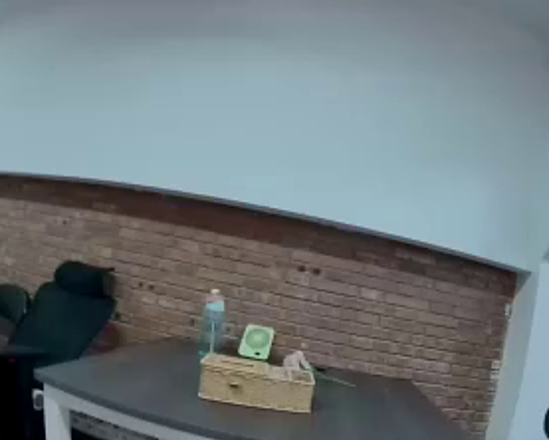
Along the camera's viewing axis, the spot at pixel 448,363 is 1.18 m out.
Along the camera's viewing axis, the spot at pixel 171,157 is 1.55 m out.
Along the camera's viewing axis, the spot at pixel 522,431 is 0.84 m out.
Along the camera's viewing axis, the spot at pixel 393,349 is 1.25 m out.
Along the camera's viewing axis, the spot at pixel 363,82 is 1.51 m out.
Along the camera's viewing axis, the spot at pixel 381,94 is 1.48 m out.
